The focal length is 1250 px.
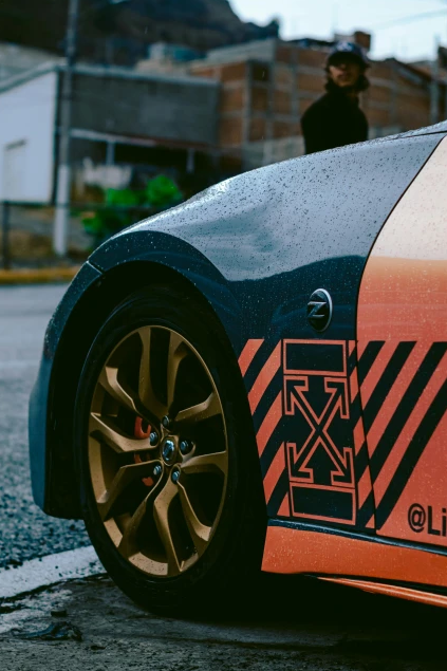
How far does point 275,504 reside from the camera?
9.21ft

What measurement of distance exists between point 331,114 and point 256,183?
243 centimetres

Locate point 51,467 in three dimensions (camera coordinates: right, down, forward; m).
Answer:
(-0.48, 0.37, 3.49)

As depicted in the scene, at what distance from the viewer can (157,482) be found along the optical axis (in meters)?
3.12

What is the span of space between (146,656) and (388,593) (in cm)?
61

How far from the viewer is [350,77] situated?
5.51 m

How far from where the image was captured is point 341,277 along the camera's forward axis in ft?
8.75

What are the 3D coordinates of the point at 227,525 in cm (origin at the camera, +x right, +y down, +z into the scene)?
(1, 44, 287)

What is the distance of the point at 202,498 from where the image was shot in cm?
303

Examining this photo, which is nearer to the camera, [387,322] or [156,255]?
[387,322]

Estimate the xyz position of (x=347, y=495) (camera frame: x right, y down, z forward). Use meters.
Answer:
(0.26, 0.34, 2.65)

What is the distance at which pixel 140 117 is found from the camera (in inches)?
2212

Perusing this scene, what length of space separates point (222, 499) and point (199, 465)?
12 cm

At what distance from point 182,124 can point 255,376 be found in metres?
56.0

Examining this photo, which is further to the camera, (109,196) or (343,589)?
(109,196)

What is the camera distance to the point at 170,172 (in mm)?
54393

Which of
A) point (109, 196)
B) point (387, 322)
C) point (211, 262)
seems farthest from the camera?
point (109, 196)

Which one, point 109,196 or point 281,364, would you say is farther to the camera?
point 109,196

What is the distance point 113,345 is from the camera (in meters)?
3.28

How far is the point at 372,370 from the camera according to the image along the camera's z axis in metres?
2.57

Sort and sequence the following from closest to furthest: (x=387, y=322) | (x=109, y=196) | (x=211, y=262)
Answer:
1. (x=387, y=322)
2. (x=211, y=262)
3. (x=109, y=196)

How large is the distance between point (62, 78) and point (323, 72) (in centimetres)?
4653

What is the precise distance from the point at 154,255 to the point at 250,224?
32 centimetres
